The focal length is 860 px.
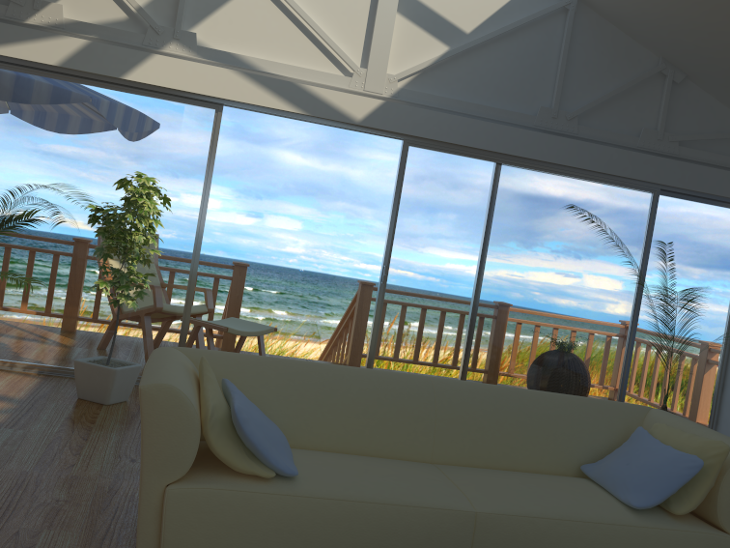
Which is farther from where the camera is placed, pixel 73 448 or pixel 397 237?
pixel 397 237

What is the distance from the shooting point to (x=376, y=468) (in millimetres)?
3311

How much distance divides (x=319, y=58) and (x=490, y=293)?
6.86 feet

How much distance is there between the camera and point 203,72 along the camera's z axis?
18.8 feet

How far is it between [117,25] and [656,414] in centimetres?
416

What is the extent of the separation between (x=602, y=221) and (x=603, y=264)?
0.32 metres

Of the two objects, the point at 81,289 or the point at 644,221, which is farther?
the point at 644,221

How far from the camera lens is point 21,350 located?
5.77m

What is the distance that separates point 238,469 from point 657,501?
1592mm

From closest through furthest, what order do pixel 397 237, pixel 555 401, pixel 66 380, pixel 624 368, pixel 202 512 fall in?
pixel 202 512
pixel 555 401
pixel 66 380
pixel 397 237
pixel 624 368

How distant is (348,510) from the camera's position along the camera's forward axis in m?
2.96

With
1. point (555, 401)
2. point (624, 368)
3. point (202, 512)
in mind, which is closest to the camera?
point (202, 512)

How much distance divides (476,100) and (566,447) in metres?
3.16

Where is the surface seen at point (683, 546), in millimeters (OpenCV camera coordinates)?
(1206, 1032, 3213)

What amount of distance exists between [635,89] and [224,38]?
309cm

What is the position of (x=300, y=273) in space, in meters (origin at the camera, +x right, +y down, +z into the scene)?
(-0.94, -0.01, 12.67)

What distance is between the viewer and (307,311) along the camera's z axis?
12.7 m

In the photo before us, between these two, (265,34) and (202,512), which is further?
(265,34)

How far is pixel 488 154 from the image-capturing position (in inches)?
244

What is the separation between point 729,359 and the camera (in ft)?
22.1

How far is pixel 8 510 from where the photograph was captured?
10.8ft

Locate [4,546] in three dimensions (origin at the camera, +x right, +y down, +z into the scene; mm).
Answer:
(-1218, 921, 2957)

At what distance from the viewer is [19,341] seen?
5760mm
